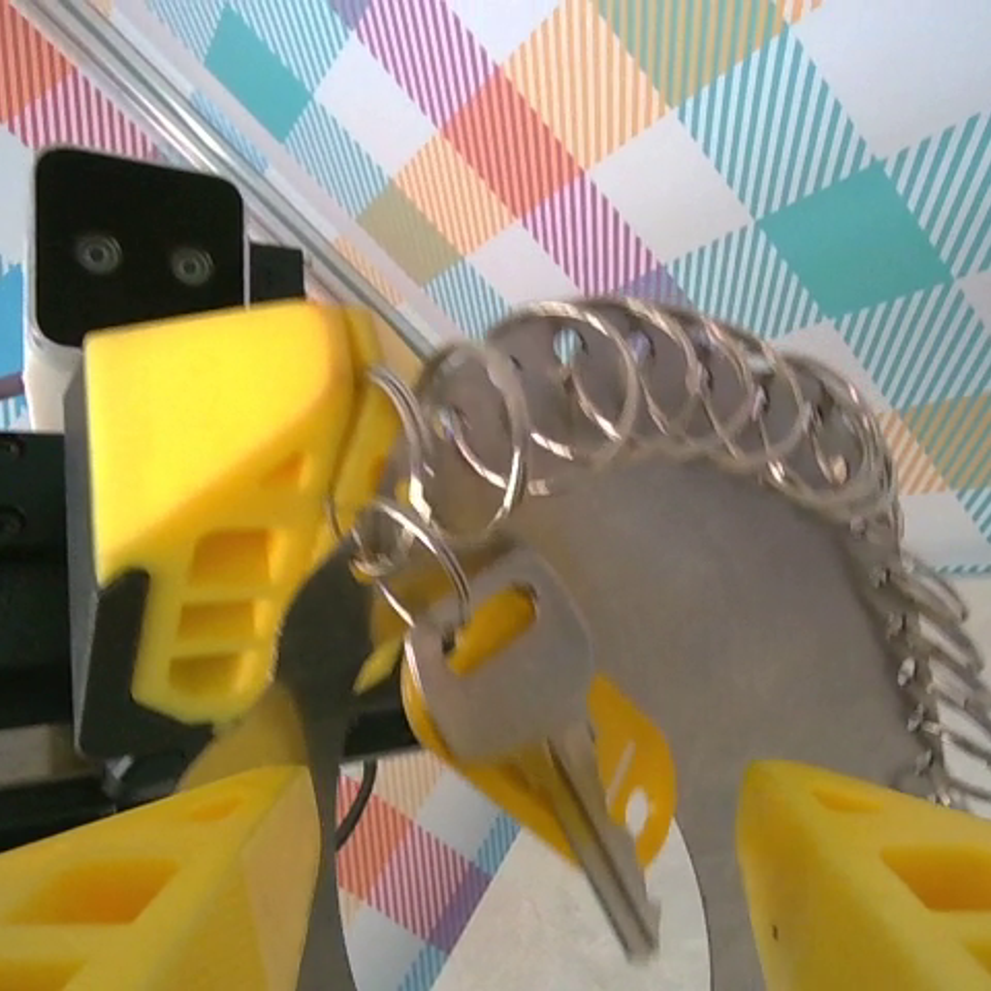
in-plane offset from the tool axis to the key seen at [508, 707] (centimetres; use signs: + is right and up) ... (-0.2, 1.0)
